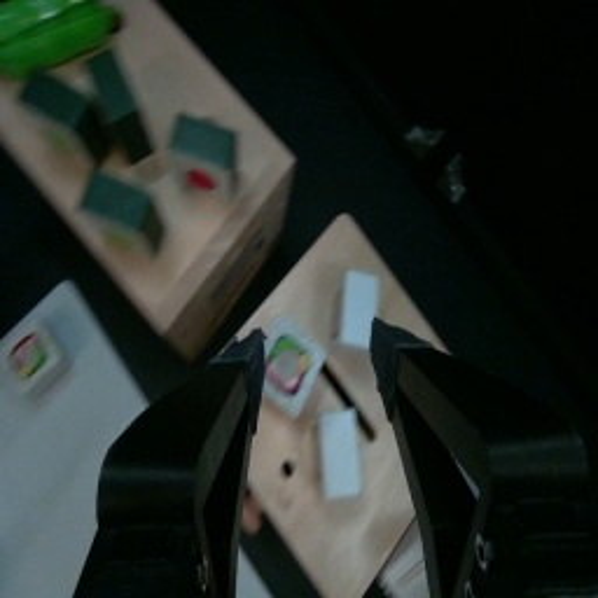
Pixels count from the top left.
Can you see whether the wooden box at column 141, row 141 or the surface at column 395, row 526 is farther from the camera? That would be the surface at column 395, row 526.
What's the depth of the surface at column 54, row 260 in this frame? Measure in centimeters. Close to 42.0 centimeters.
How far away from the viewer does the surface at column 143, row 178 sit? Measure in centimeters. Roughly 30.9 centimeters from the viewpoint.
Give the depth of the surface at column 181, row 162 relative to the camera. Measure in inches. 11.2 inches or so.
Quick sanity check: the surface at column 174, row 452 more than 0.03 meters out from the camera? Yes
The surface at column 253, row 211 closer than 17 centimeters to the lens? No
